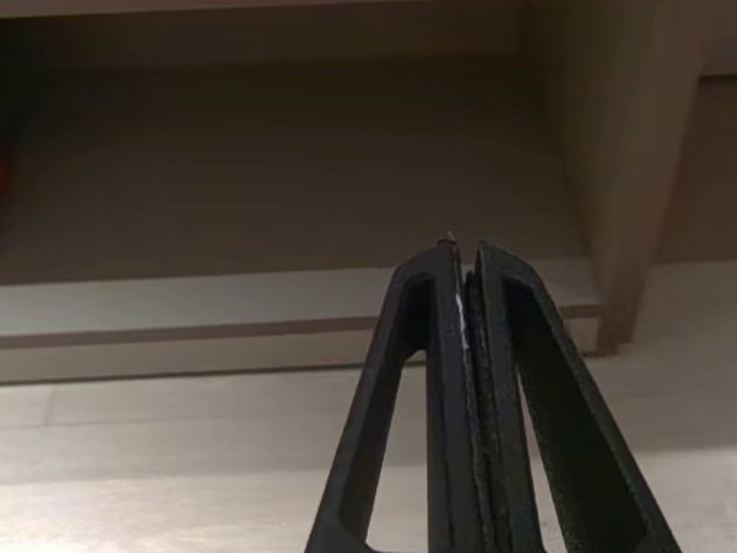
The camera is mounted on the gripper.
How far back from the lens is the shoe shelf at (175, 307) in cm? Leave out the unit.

95.5

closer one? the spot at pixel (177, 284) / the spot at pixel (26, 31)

spot at pixel (177, 284)

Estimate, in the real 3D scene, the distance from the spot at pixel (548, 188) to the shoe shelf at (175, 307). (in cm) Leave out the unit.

43.9

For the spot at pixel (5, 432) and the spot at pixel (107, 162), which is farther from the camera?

spot at pixel (107, 162)

